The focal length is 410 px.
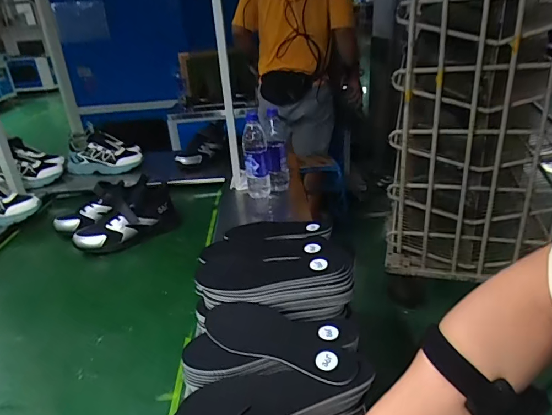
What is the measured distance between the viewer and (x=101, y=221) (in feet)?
3.283

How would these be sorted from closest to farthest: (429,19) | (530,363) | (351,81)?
(530,363) < (429,19) < (351,81)

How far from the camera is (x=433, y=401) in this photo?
1.003ft

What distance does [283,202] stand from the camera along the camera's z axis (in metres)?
1.130

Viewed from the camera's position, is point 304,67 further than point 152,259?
Yes

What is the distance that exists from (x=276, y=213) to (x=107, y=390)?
637 millimetres

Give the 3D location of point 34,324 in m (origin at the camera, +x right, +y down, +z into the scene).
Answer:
(-0.439, 0.213, 0.747)

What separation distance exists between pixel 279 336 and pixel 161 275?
41.0 cm

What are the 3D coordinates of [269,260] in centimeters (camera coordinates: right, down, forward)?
(-1.0, 8.3, 64.9)

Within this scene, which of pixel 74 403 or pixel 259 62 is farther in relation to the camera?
pixel 259 62

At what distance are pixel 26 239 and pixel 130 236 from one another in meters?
0.286

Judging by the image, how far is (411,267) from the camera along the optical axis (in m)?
1.643

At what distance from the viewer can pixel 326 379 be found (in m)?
0.497

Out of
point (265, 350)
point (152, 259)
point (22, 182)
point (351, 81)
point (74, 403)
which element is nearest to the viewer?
point (265, 350)

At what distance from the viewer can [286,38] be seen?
1575mm

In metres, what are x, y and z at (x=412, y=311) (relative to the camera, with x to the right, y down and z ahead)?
(0.547, 0.415, 1.637)

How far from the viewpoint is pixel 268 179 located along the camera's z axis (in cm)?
109.2

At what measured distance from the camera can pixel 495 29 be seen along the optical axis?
4.815 ft

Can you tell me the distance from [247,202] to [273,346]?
61.1 centimetres

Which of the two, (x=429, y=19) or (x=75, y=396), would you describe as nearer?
(x=75, y=396)

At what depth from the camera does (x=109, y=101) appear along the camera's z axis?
2.295m

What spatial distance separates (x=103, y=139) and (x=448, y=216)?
123.1 centimetres

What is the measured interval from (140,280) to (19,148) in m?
0.713
